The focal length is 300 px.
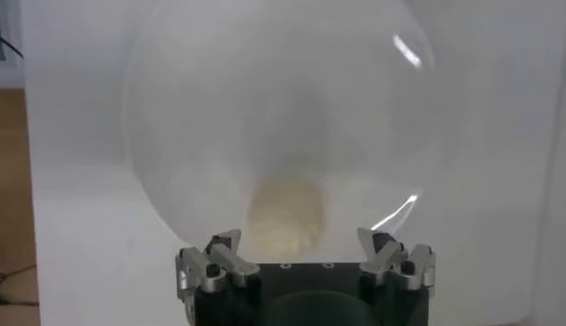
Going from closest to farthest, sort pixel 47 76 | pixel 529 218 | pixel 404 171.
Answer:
1. pixel 47 76
2. pixel 404 171
3. pixel 529 218

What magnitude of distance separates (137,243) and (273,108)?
17.7cm

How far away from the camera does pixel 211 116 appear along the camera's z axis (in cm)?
26.8

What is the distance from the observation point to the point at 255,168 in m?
0.281

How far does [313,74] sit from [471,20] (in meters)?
0.177

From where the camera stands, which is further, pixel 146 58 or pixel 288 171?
pixel 288 171

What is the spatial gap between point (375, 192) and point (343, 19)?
0.170 m

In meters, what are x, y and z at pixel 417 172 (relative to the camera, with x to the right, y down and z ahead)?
(0.141, 0.010, 0.309)

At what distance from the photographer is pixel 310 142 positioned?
0.942 ft

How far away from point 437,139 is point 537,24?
0.166 meters

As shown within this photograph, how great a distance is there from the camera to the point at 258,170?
28.2 cm

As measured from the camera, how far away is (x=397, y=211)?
0.311m

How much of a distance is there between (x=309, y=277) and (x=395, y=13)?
0.247m

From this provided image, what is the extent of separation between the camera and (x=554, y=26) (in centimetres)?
31.6

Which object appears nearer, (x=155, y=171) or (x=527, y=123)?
(x=155, y=171)

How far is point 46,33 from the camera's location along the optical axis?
243 mm

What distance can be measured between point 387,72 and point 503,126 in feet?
0.503

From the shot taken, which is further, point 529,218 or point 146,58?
point 529,218

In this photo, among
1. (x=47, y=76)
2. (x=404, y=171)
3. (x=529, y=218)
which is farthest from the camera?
(x=529, y=218)

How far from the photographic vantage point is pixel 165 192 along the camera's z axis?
264mm

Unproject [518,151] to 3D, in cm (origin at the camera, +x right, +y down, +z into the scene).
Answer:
(26.8, -1.3, 33.1)

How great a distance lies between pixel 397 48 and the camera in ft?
0.936

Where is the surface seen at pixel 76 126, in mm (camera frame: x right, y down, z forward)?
(-176, -31, 255)
